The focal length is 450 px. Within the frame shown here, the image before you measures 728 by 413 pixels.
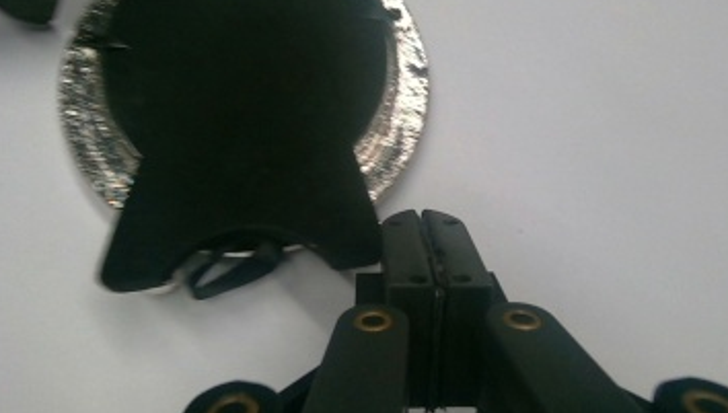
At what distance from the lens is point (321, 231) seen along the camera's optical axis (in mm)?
99

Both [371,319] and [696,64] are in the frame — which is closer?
[371,319]

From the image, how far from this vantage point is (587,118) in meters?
0.17

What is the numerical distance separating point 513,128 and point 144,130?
0.410ft

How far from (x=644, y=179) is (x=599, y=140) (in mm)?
21

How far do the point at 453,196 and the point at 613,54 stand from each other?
0.11m

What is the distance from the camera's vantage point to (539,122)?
16.8 cm

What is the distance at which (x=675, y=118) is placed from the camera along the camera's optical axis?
17.3 centimetres

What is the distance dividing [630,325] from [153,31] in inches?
6.95

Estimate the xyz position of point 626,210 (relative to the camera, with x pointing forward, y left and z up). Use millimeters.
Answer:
(147, -89, -1)

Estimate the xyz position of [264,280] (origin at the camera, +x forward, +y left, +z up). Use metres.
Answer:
(0.127, 0.028, -0.021)

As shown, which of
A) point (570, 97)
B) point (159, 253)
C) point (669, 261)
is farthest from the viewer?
point (570, 97)

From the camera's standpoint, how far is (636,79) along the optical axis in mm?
185

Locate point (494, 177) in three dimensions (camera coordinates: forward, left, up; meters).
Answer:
(0.152, -0.045, 0.010)

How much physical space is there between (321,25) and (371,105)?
0.03 meters

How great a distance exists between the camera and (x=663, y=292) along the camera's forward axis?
0.13 meters

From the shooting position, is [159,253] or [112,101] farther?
[112,101]

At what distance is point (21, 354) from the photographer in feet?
0.37

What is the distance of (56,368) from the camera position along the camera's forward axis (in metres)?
0.11

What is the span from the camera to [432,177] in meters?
0.15

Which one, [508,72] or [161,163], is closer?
[161,163]

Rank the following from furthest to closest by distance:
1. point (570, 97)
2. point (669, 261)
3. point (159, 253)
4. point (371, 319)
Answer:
point (570, 97)
point (669, 261)
point (159, 253)
point (371, 319)

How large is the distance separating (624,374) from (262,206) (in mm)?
108
